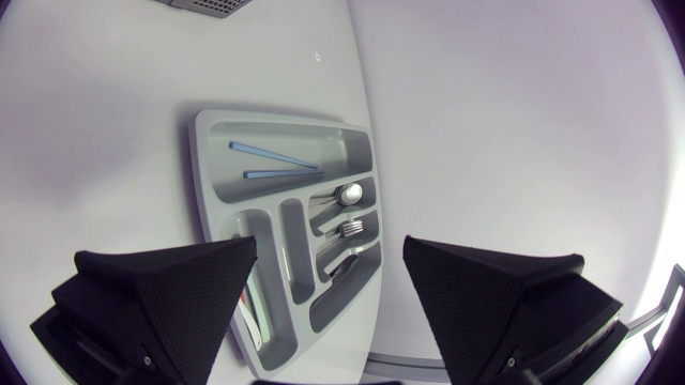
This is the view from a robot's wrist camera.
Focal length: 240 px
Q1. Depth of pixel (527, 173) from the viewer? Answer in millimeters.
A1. 499

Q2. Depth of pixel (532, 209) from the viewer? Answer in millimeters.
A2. 502

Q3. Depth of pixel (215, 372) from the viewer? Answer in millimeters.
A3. 173

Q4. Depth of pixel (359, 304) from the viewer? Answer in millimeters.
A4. 510

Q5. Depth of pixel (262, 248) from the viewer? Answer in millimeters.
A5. 239

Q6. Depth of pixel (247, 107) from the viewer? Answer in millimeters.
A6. 265

